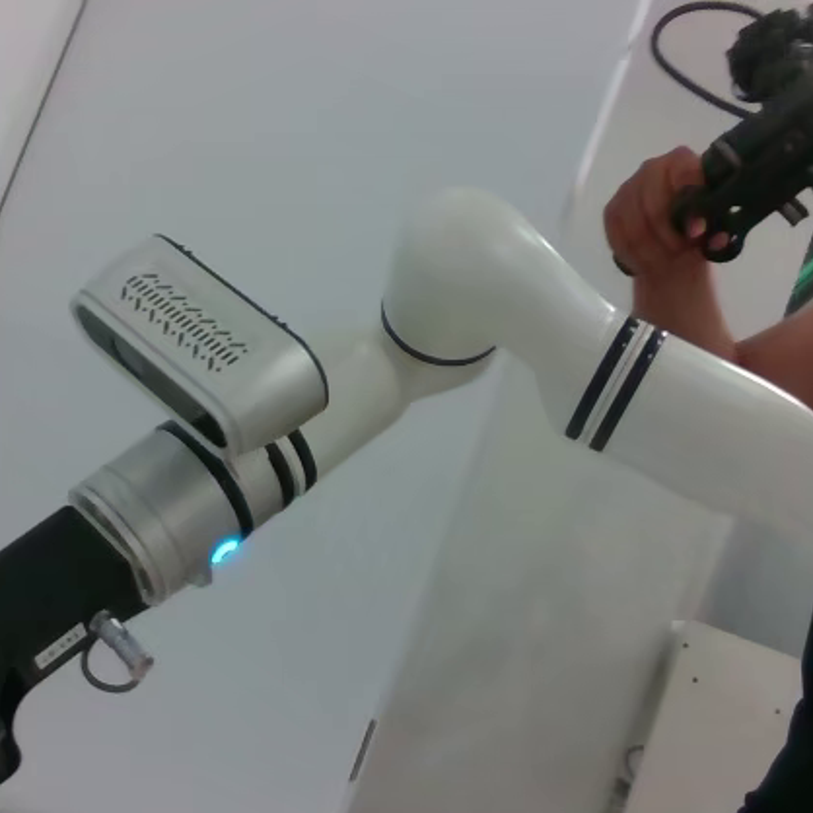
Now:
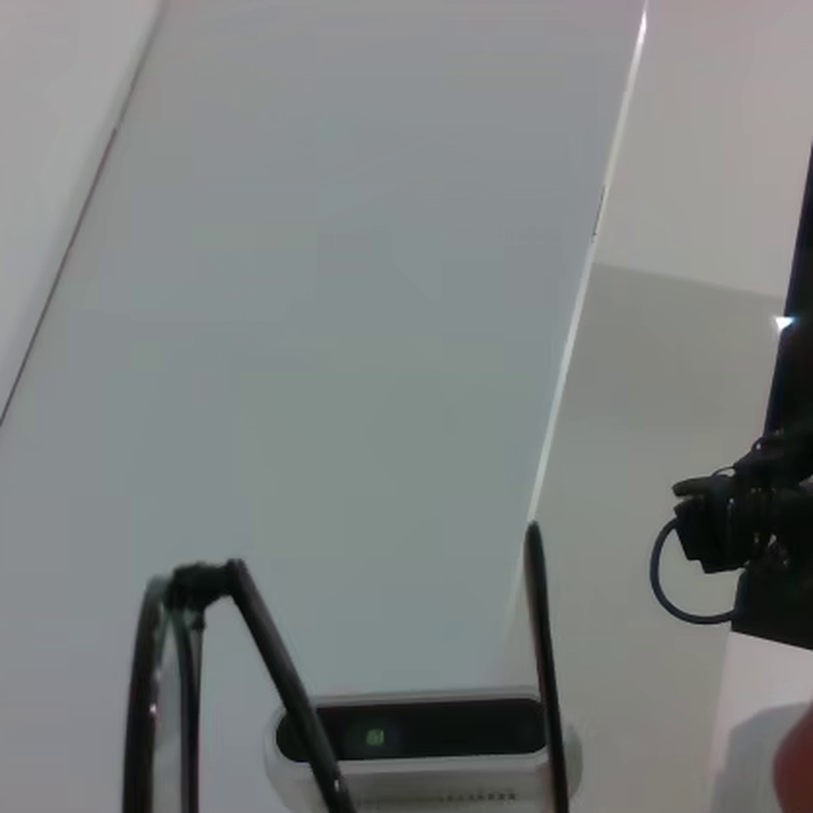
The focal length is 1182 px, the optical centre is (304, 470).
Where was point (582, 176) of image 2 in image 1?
out of view
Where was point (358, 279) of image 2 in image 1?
out of view
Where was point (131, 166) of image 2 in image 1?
out of view
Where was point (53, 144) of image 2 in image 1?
out of view
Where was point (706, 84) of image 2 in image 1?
out of view
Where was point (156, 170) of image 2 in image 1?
out of view
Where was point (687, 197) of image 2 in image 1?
out of view
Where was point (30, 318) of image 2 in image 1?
out of view
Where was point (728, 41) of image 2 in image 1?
out of view
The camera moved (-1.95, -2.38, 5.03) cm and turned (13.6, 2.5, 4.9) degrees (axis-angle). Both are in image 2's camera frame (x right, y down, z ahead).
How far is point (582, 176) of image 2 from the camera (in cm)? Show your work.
Match in image 1: out of view, so can't triangulate
Depth by eye ≈ 90.4 cm
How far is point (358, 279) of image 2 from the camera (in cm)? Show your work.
Match in image 1: out of view, so can't triangulate
Depth by eye ≈ 89.0 cm
